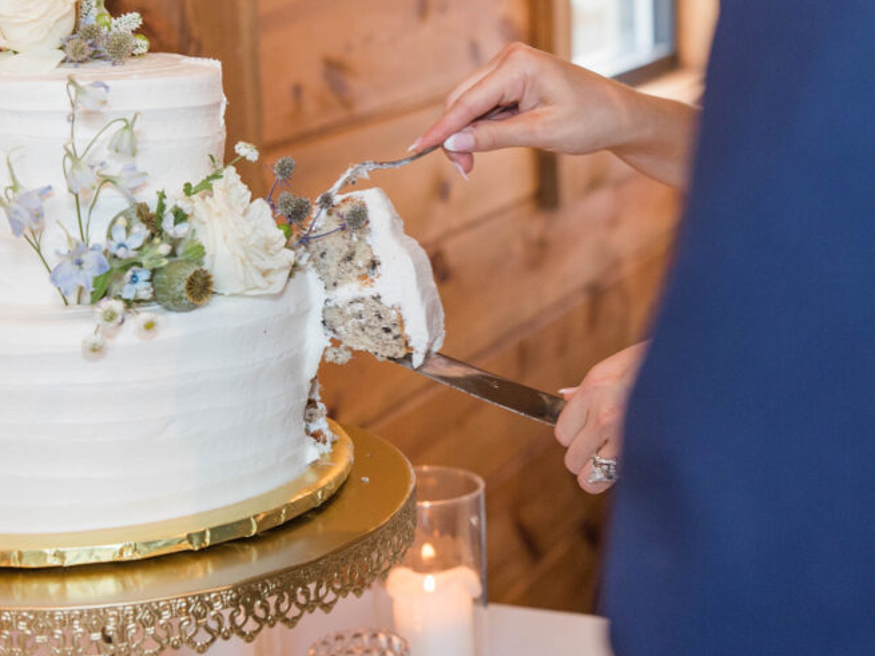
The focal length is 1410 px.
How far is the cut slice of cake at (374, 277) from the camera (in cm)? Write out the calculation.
Edges: (370, 188), (410, 366)
Real size ~ 13.4 cm
Size in the image = sqrt((410 - 370)**2 + (366 - 188)**2) = 182 px
Distance = focal length * real size / size in the image = 1410 * 13.4 / 182 = 103.8 cm
